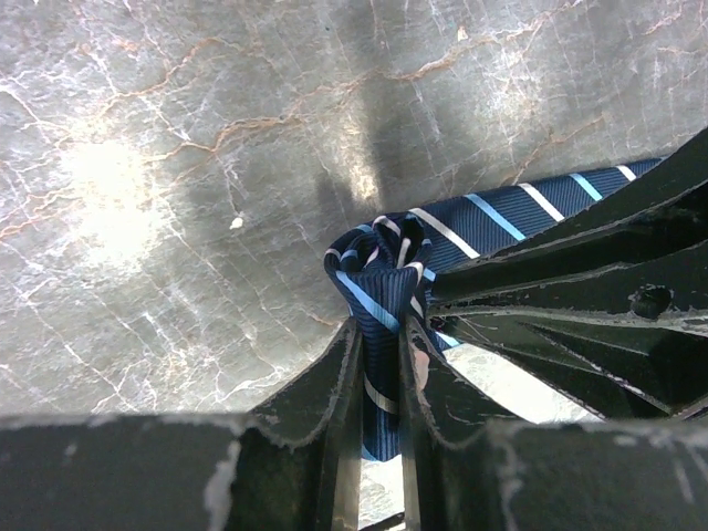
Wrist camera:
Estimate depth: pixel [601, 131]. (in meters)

around 0.201 m

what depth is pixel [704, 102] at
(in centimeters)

around 21.3 cm

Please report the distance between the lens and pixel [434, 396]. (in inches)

around 3.3 in

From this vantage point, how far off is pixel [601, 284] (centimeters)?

around 11.8 cm

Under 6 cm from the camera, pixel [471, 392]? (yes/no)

no

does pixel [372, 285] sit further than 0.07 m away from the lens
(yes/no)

yes

